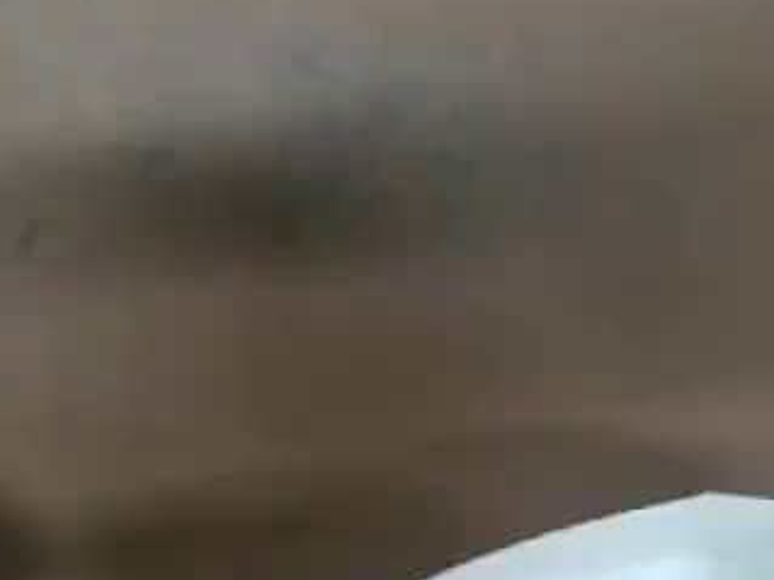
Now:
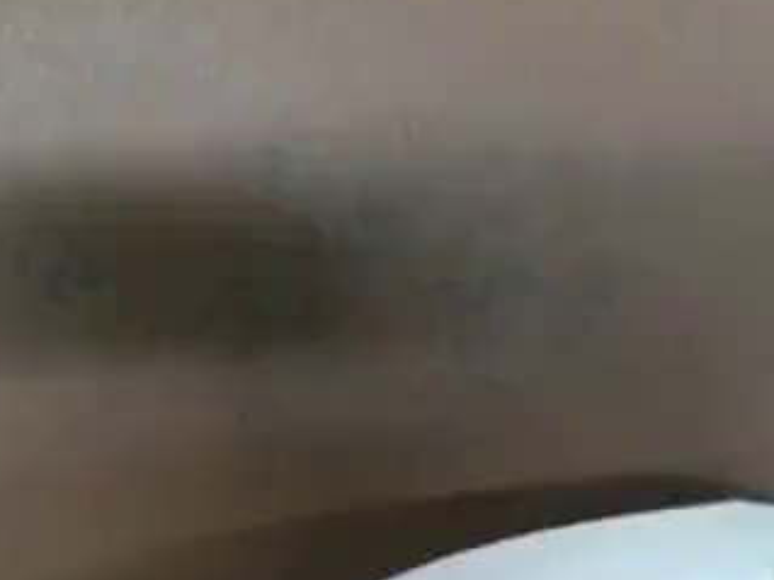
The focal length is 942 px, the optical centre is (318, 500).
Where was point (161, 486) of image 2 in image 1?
[224, 323]
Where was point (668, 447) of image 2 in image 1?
[622, 286]
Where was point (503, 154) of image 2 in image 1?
[480, 51]
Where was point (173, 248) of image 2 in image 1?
[228, 135]
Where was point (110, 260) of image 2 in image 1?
[181, 146]
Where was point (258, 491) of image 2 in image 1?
[298, 326]
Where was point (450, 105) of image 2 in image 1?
[437, 14]
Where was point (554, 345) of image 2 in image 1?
[526, 204]
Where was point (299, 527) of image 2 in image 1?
[330, 355]
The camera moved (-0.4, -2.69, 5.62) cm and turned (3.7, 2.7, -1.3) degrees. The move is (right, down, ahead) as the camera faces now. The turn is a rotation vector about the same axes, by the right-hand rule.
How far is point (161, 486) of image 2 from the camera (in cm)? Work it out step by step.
In image 1: (224, 323)
Lens distortion: small
Corrected for the turn = (224, 323) rotated by (-3.7, -2.7, 1.3) degrees = (183, 382)
Parallax in y = 382 - 486 = -104 px
Pixels from centre = 382 - 500 = -118 px
Depth = (focal length · move down - pixels from centre · move ahead) / parallax = (942 · (-2.69) - (-118) · 5.62) / (-104) = (-2533.98 - (-663.16)) / (-104) = -1870.82 / (-104) = 18.0 cm
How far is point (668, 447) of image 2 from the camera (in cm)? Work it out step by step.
In image 1: (622, 286)
Lens distortion: small
Corrected for the turn = (622, 286) rotated by (-3.7, -2.7, 1.3) degrees = (574, 358)
Parallax in x = 574 - 668 = -94 px
Pixels from centre = 574 - 318 = 256 px
Depth = (focal length · move right - pixels from centre · move ahead) / parallax = (942 · (-0.4) - 256 · 5.62) / (-94) = (-376.8 - 1438.72) / (-94) = -1815.52 / (-94) = 19.3 cm
